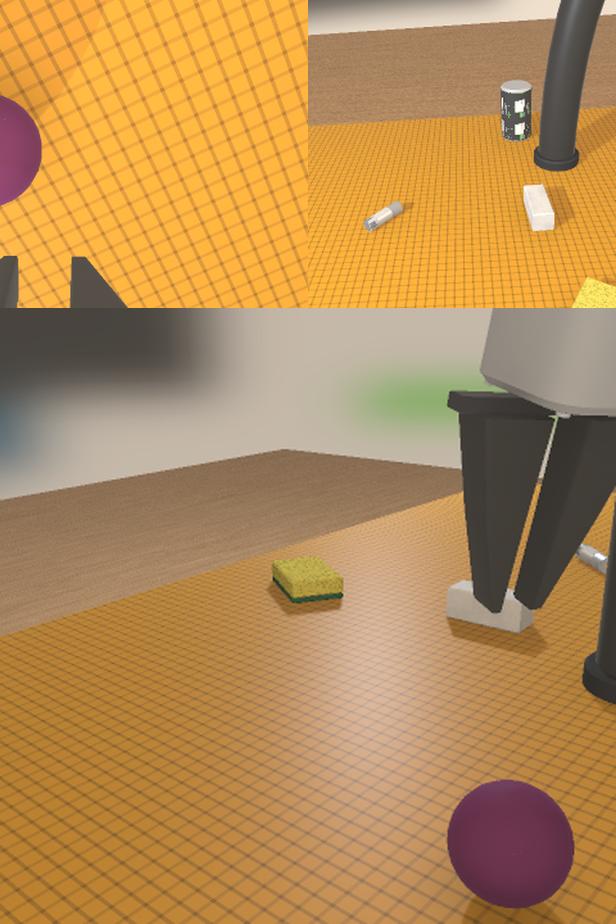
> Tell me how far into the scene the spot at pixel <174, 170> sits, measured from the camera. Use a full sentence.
From where the picture was taken, the spot at pixel <174, 170> is about 36.8 cm away.
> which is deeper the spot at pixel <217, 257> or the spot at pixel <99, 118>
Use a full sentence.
In this photo, of the spot at pixel <217, 257> and the spot at pixel <99, 118>, the more distant one is the spot at pixel <217, 257>.
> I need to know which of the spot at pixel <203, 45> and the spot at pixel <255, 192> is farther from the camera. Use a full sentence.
Of the spot at pixel <203, 45> and the spot at pixel <255, 192>, the camera is farther from the spot at pixel <255, 192>.
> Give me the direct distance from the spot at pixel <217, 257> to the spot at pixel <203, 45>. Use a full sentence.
The straight-line distance between the spot at pixel <217, 257> and the spot at pixel <203, 45> is 16.1 cm.
